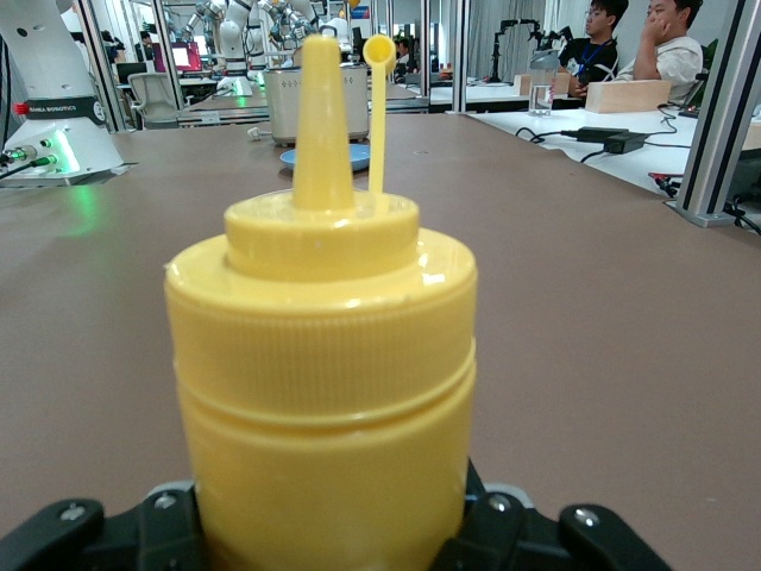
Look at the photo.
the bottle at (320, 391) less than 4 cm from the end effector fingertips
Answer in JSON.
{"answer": false}
